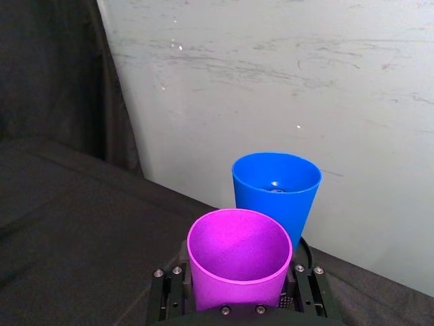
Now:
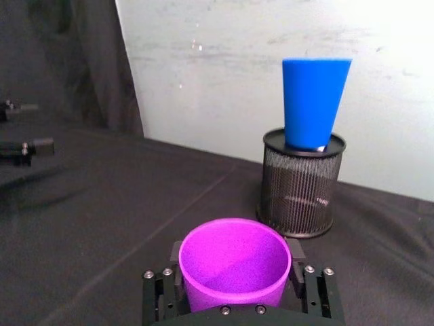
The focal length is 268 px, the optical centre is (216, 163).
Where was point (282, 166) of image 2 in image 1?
hidden
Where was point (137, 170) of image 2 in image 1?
[96, 230]
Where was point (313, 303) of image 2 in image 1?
on the gripper
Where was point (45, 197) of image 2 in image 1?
out of view
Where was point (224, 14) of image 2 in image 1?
[203, 11]
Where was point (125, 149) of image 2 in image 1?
[90, 190]
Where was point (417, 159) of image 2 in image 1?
[422, 194]
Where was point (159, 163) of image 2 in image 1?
[122, 215]
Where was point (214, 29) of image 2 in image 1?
[194, 28]
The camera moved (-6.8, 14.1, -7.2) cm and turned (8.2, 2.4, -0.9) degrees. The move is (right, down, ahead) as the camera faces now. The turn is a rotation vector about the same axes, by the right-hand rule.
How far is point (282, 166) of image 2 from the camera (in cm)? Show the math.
In image 1: hidden, so can't triangulate
Depth ≈ 26.6 cm
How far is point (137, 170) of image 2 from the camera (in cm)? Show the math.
In image 1: (96, 230)
Lens distortion: small
Without the rotation = (96, 230) rotated by (-8.2, -2.4, 0.9) degrees = (75, 272)
Disparity in y = 272 − 170 = 102 px
Pixels from centre = 272 − 163 = 109 px
Depth = (focal length × move down − pixels from centre × move ahead) / disparity = (268 × 14.1 − 109 × (-7.2)) / 102 = (3778.8 − (-784.8)) / 102 = 4563.6 / 102 = 44.7 cm
